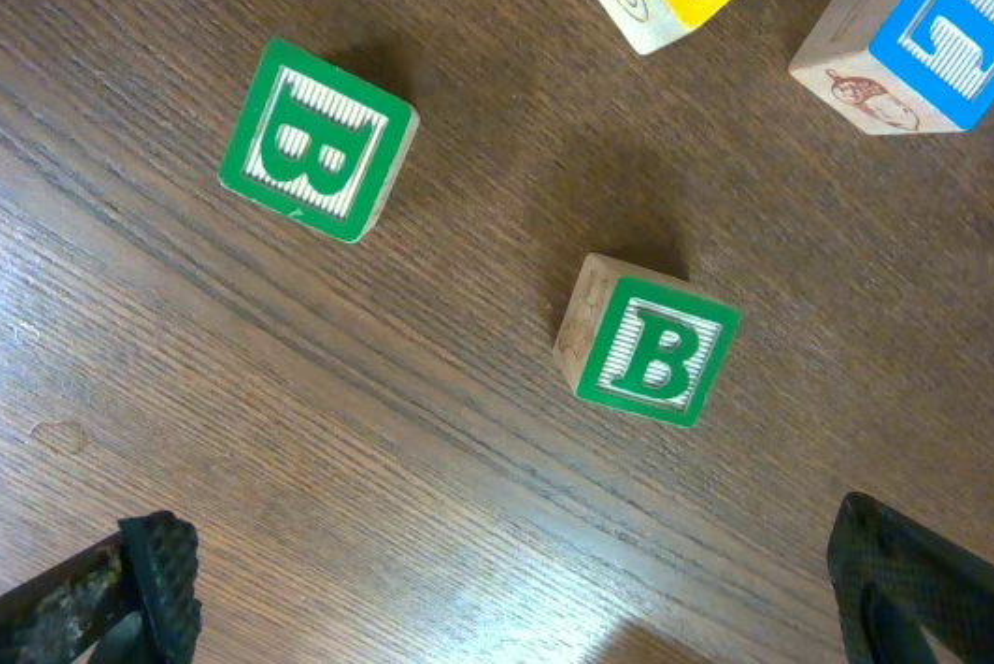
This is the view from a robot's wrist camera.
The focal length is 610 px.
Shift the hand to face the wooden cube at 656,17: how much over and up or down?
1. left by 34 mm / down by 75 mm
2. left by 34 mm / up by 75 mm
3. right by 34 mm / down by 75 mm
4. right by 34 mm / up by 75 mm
4. right by 34 mm / up by 75 mm
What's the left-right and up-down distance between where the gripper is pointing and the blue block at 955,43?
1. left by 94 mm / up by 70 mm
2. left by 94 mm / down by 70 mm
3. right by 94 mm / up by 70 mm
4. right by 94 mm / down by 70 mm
3. right by 94 mm / up by 70 mm
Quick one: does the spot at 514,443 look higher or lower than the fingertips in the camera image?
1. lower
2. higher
2. higher
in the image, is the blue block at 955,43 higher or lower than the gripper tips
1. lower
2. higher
2. higher
